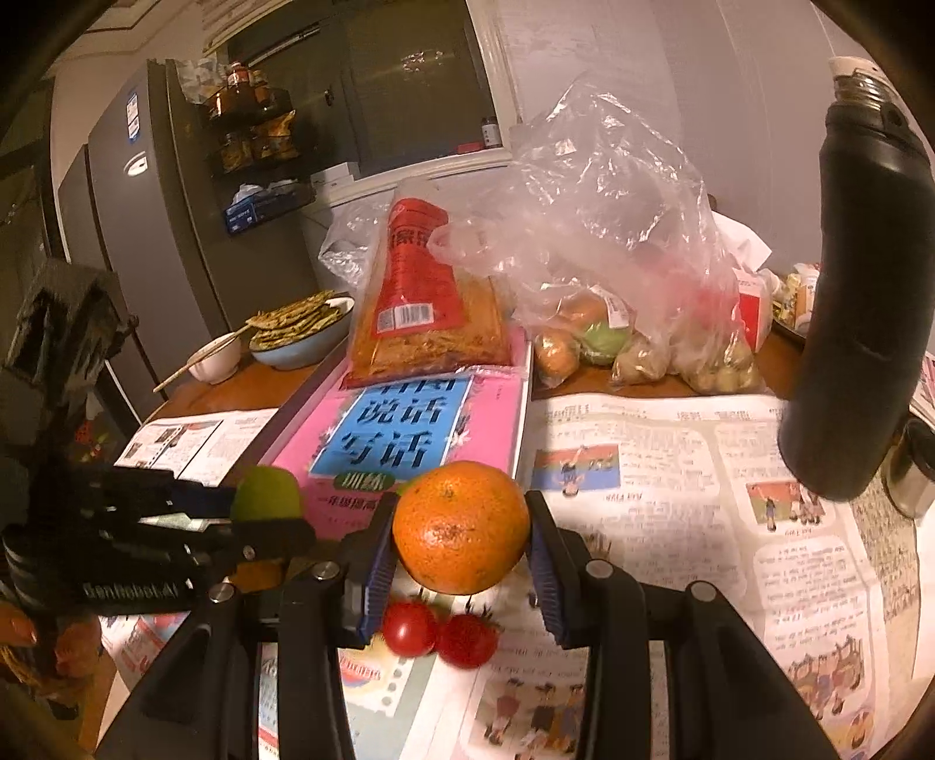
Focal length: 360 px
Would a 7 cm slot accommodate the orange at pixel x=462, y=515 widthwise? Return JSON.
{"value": true}
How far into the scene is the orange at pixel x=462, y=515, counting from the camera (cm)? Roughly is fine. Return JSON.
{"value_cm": 9}
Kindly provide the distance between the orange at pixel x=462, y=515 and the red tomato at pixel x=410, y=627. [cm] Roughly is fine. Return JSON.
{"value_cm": 10}
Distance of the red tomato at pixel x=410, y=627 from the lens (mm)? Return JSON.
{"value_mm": 147}
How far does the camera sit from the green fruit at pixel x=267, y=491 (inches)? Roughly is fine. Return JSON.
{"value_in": 6}
